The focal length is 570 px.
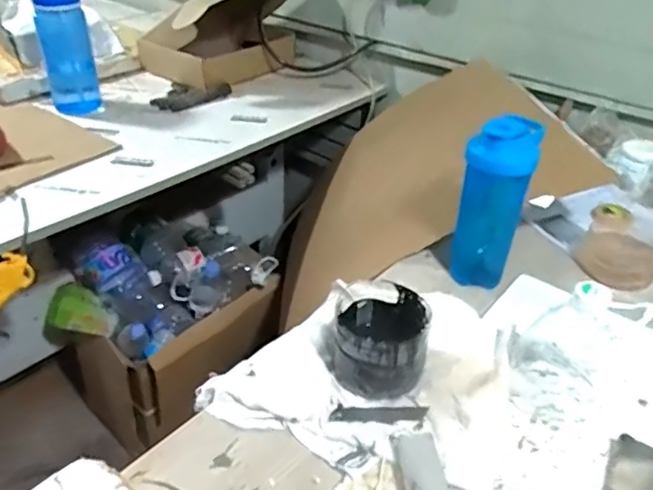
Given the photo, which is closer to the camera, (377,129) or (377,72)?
(377,129)

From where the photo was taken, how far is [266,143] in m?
1.25

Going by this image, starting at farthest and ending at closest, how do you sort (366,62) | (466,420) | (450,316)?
(366,62) → (450,316) → (466,420)

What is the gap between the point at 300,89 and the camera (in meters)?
1.48

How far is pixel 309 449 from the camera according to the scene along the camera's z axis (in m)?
0.56

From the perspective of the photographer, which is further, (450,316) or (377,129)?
(377,129)

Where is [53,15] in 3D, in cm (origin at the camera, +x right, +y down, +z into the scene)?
(-57.1, -48.2, 118.5)

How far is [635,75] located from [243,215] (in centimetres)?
116.5

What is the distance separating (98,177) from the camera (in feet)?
3.62

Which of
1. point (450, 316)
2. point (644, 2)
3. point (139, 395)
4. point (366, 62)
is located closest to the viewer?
point (450, 316)

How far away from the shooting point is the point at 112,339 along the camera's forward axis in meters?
1.31

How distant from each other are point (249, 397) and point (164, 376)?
29.96 inches

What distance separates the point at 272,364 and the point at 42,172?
2.366ft

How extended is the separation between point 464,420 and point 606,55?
0.96 metres

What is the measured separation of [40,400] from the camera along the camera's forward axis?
69.80 inches

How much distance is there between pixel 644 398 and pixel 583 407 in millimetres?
76

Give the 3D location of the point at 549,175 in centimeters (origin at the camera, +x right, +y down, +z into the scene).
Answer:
(44.5, -13.9, 112.7)

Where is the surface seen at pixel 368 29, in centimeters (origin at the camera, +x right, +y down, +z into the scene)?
(10.9, -56.1, 147.6)

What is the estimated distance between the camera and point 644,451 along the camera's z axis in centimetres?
54.7

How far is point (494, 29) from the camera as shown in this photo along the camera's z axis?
1280 mm

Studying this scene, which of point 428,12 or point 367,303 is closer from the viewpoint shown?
point 367,303

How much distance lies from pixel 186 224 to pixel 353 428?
120.7cm

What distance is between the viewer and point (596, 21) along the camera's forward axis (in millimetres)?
1171
